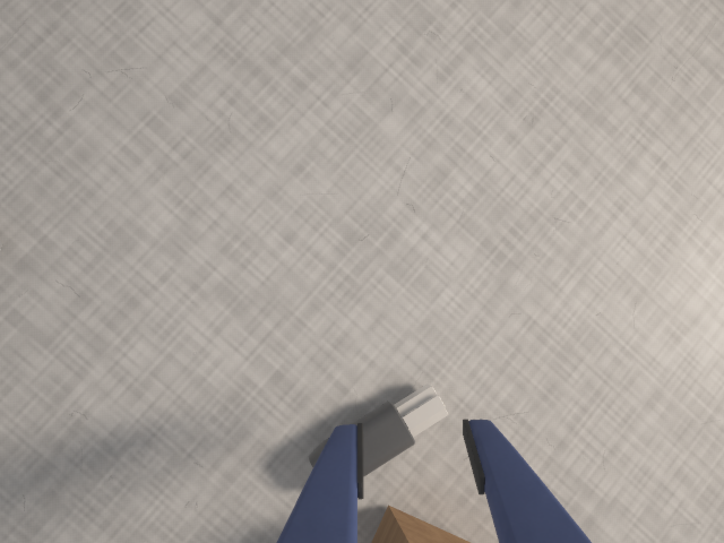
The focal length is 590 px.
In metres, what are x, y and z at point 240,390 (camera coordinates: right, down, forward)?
(-0.043, 0.042, 0.206)

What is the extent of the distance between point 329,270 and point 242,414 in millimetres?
59

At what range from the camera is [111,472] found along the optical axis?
199 mm

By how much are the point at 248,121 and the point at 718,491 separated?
0.227 m

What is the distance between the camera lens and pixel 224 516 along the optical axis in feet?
0.664

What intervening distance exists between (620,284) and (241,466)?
6.18 inches

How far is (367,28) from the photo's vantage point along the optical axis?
221 millimetres

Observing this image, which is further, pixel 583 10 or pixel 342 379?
pixel 583 10

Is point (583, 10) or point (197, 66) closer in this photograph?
point (197, 66)

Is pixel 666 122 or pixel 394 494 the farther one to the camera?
pixel 666 122

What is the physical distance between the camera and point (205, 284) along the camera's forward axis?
20.7 cm

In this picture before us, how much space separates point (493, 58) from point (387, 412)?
0.140m

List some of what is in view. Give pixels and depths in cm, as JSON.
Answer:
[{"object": "plug", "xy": [395, 427], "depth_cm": 19.9}]

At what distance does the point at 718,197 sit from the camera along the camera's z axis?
236mm

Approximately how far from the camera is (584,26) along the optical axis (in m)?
0.234

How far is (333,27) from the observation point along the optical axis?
22.0cm

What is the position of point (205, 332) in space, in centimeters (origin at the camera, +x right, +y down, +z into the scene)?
(-5.5, 2.1, 20.6)

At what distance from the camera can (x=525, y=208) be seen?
8.86 inches
